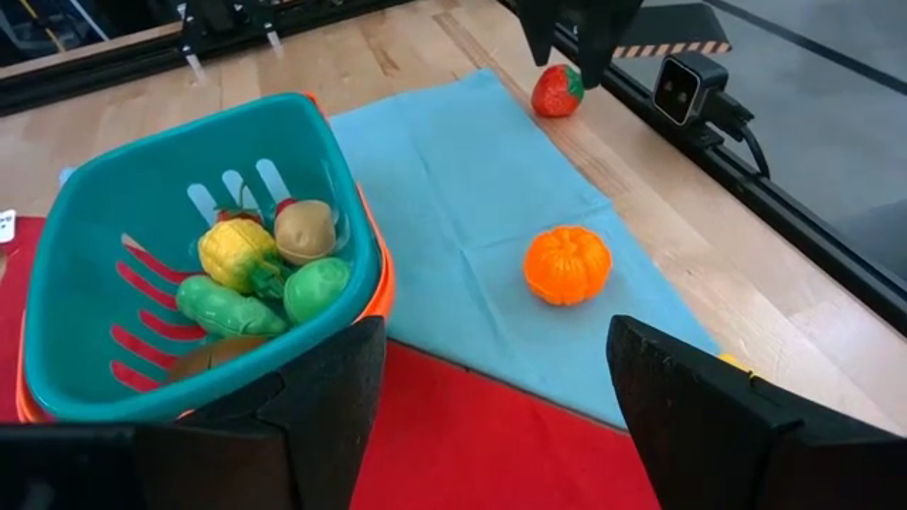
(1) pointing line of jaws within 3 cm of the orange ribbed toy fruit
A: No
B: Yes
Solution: A
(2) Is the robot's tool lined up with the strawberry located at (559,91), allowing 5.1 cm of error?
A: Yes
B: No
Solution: B
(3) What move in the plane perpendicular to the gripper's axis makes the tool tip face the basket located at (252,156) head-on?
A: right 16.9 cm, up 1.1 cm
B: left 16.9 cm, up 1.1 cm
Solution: B
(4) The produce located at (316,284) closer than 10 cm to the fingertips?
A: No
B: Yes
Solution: A
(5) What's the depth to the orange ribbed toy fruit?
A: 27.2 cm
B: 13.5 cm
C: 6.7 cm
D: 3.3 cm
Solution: A
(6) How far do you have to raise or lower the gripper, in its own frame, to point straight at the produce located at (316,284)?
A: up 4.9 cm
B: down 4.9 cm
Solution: B
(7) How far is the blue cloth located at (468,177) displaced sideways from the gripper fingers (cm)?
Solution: Left 0.2 cm.
